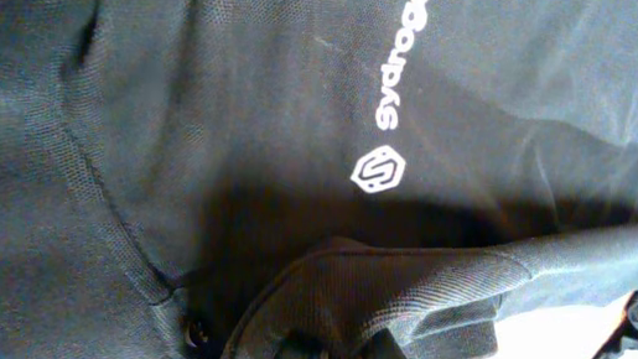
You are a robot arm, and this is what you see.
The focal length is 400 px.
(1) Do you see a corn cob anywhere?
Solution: no
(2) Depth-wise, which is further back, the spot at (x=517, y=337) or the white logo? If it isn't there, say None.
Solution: The more distant is the spot at (x=517, y=337).
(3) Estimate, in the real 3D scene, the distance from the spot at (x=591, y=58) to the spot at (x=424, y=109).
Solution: Around 118 millimeters.
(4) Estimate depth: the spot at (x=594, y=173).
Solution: About 264 millimeters from the camera.
